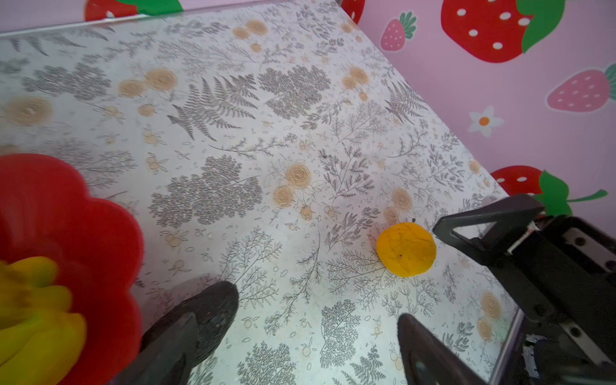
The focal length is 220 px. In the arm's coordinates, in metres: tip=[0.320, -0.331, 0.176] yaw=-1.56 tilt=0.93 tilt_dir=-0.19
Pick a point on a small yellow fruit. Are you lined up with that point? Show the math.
Small yellow fruit: pixel (406, 249)
Where the gripper would land if lowered vertically: (258, 316)
Error right in the picture ≈ 0.174 m
Error up in the picture ≈ 0.068 m
Picture right, in the arm's axes = (cos(yaw), sin(yaw)) = (cos(-1.56), sin(-1.56)) = (0.011, -1.000)
Picture up, in the arm's axes = (-sin(yaw), cos(yaw)) = (1.000, 0.011)
Move = error right × picture right + error up × picture up = 0.174 × (0.011, -1.000) + 0.068 × (1.000, 0.011) = (0.070, -0.173) m
Target = tip + move = (0.320, -0.331) + (0.070, -0.173) = (0.390, -0.504) m
Length of the move = √(0.070² + (-0.173)²) = 0.187 m
Lined up (within 0.02 m)? 0.187 ≥ 0.02, so no
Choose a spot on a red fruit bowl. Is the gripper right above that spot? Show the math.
Red fruit bowl: pixel (93, 233)
Where the gripper would land if lowered vertically: (258, 316)
Error right in the picture ≈ -0.165 m
Error up in the picture ≈ 0.070 m
Picture right, in the arm's axes = (cos(yaw), sin(yaw)) = (cos(-1.56), sin(-1.56)) = (0.011, -1.000)
Picture up, in the arm's axes = (-sin(yaw), cos(yaw)) = (1.000, 0.011)
Move = error right × picture right + error up × picture up = -0.165 × (0.011, -1.000) + 0.070 × (1.000, 0.011) = (0.068, 0.166) m
Target = tip + move = (0.320, -0.331) + (0.068, 0.166) = (0.388, -0.165) m
Length of the move = √(0.068² + 0.166²) = 0.179 m
Lined up (within 0.02 m)? 0.179 ≥ 0.02, so no
